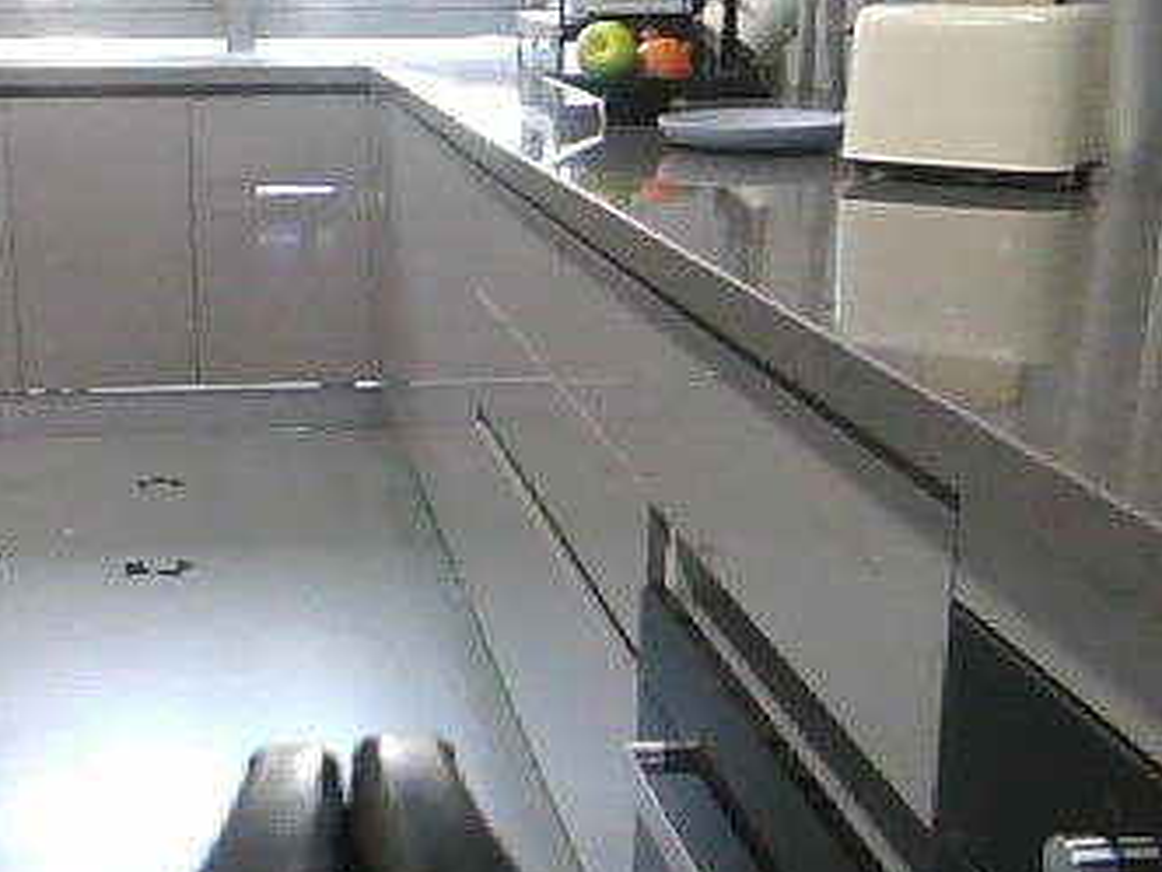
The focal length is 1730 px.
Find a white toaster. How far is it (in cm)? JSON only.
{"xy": [960, 89], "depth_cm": 158.8}
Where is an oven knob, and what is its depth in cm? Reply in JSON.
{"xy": [1093, 870], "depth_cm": 68.9}
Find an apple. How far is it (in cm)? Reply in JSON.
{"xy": [603, 47], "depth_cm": 228.5}
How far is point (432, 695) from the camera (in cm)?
252.8
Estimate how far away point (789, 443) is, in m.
1.071
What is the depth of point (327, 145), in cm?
390.3
